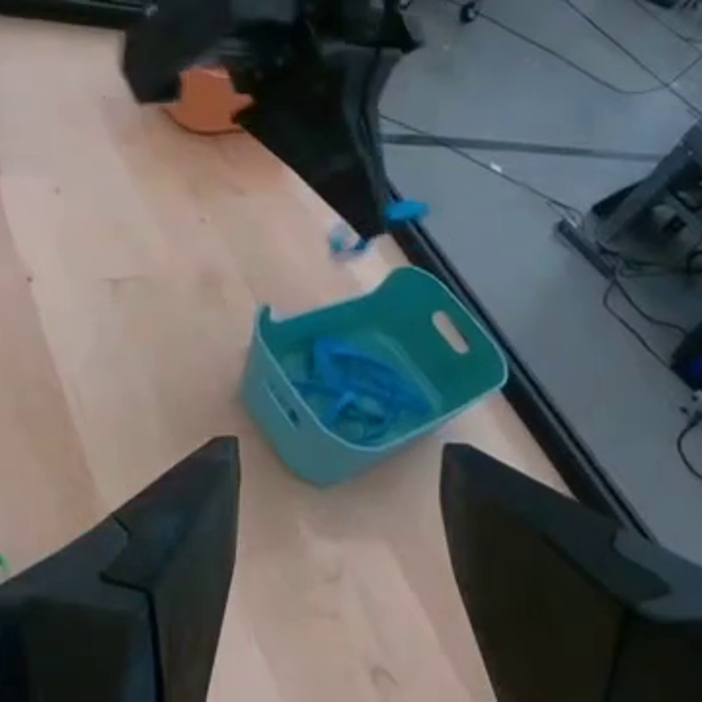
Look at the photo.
1. my fingertips and the corner teal basket at pixel column 385, row 320: how far apart?
a) 2.9in b) 13.4in c) 6.3in d) 1.4in
b) 13.4in
